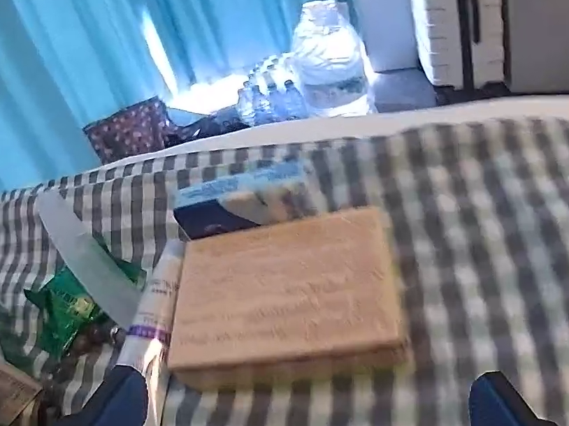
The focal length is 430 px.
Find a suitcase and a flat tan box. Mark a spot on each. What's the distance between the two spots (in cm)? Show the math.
Suitcase: pixel (450, 7), depth ~ 116.2 cm
Flat tan box: pixel (289, 300), depth ~ 18.3 cm
Difference across the image ~ 92.0 cm
Depth difference = 116.2 - 18.3 = 97.9 cm
Distance = sqrt(difference across the image**2 + depth difference**2) = sqrt(92.0**2 + 97.9**2) = 134.3 cm
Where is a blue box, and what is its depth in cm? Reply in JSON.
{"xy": [240, 202], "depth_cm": 20.2}
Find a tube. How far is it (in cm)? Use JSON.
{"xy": [149, 334], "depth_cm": 20.6}
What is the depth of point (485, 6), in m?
1.136
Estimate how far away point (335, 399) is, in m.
0.176
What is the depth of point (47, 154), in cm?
106.9
